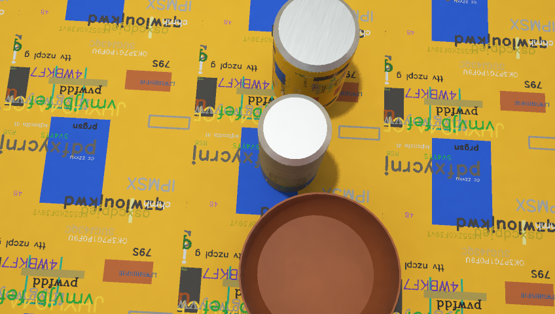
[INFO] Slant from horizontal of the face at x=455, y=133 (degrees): 0
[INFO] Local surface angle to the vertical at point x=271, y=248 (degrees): 90
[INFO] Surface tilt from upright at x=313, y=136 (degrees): 90
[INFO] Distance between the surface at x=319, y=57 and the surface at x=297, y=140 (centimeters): 7.0
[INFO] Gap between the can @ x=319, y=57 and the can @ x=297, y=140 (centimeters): 2.3
